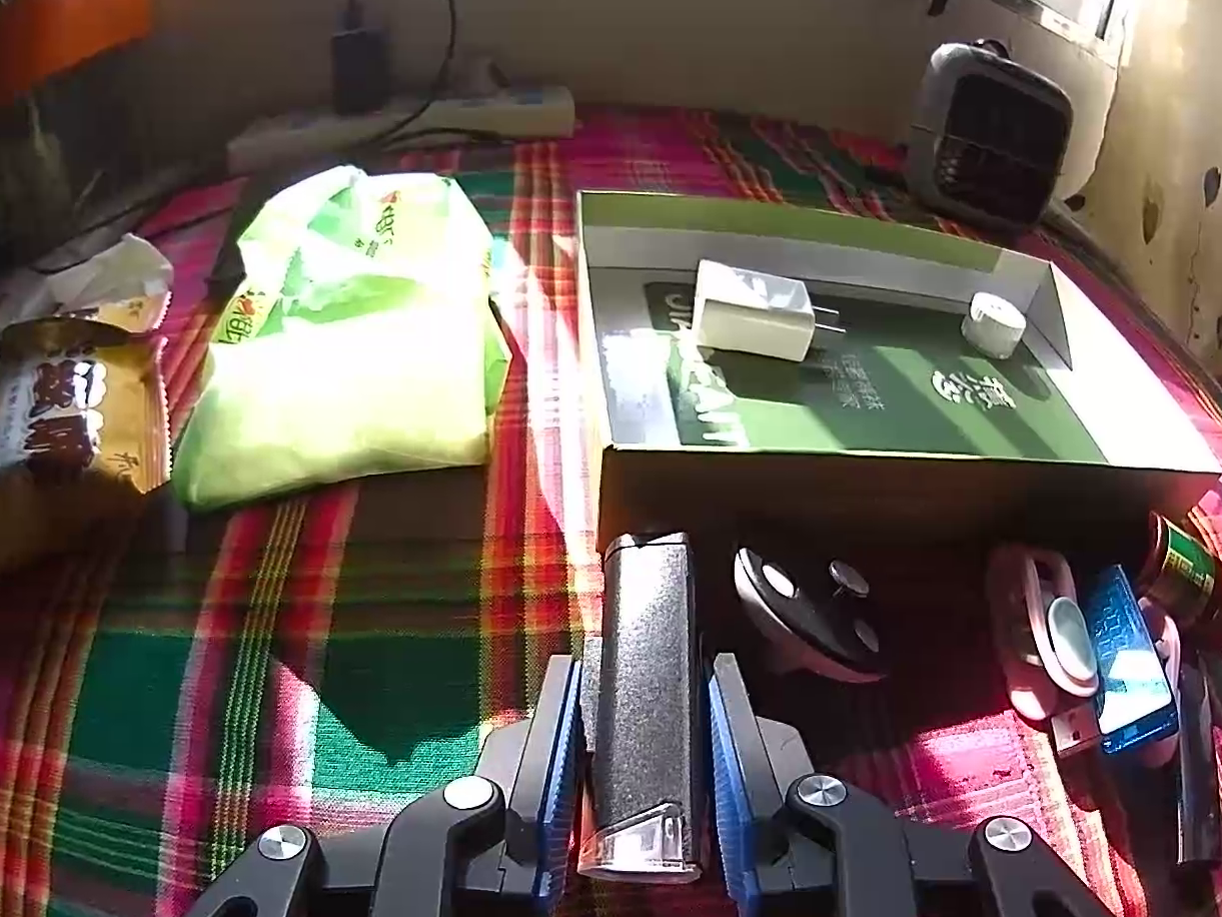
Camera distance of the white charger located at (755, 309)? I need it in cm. 19.6cm
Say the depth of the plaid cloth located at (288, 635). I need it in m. 0.129m
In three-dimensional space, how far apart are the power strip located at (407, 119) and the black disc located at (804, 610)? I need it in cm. 40.4cm
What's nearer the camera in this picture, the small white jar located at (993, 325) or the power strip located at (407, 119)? The small white jar
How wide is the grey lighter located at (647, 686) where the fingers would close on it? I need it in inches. 0.7in
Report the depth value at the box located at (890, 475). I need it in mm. 136mm
